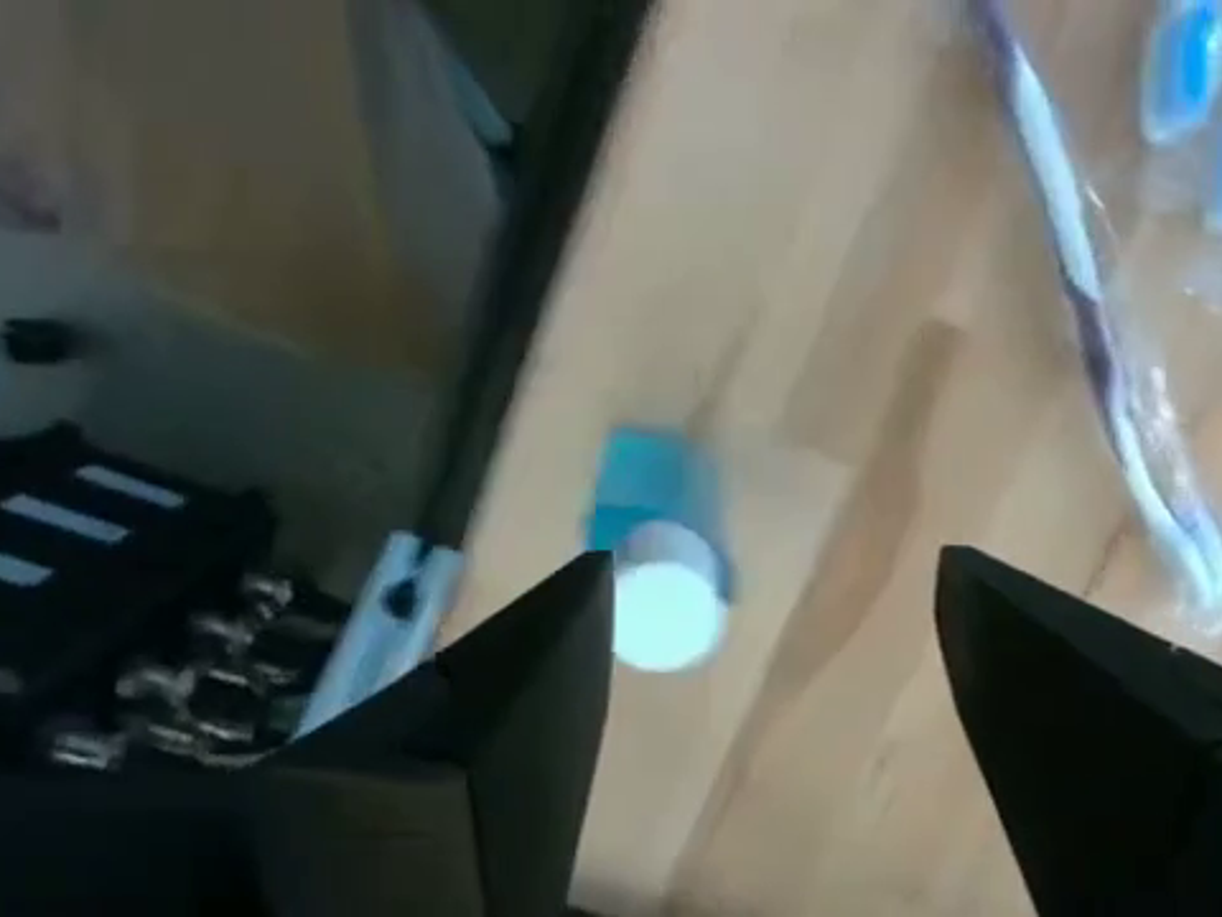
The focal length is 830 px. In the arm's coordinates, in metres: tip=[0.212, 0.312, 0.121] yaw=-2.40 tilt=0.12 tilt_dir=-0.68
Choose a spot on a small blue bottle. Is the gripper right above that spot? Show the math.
Small blue bottle: at (655, 554)
Going straight down, the gripper lands at: (759, 410)
Error right in the picture ≈ -0.022 m
Error up in the picture ≈ -0.009 m
Picture right, in the arm's axes = (cos(yaw), sin(yaw)) = (cos(-2.40), sin(-2.40)) = (-0.737, -0.675)
Picture up, in the arm's axes = (-sin(yaw), cos(yaw)) = (0.675, -0.737)
Move = error right · picture right + error up · picture up = -0.022 · (-0.737, -0.675) + (-0.009) · (0.675, -0.737) = (0.010, 0.021) m
Goal = tip + move = (0.212, 0.312) + (0.010, 0.021) = (0.222, 0.333) m
Distance to move = √(0.010² + 0.021²) = 0.023 m
Lined up (within 0.02 m)? 0.023 ≥ 0.02, so no
